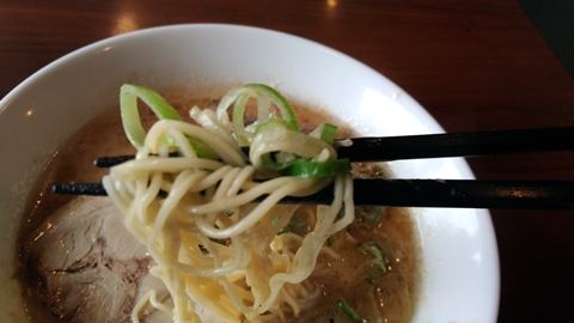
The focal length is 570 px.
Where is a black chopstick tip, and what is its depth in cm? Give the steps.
Pixel: (80, 189)
Edges: (52, 188), (104, 189)
Apparent span = √((104 − 52)² + (189 − 188)²) = 52 px
Real span ≈ 1.6 cm
Distance from the camera = focal length × real span ÷ apparent span = 570 × 1.6 ÷ 52 = 17.5 cm
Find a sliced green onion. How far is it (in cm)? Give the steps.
Pixel: (159, 111)
Edges: (120, 96), (215, 158)
Apparent span = √((215 − 120)² + (158 − 96)²) = 113 px
Real span ≈ 3.9 cm
Distance from the camera = focal length × real span ÷ apparent span = 570 × 3.9 ÷ 113 = 19.7 cm
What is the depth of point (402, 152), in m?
0.191
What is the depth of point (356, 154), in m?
0.194
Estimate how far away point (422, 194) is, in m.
0.180
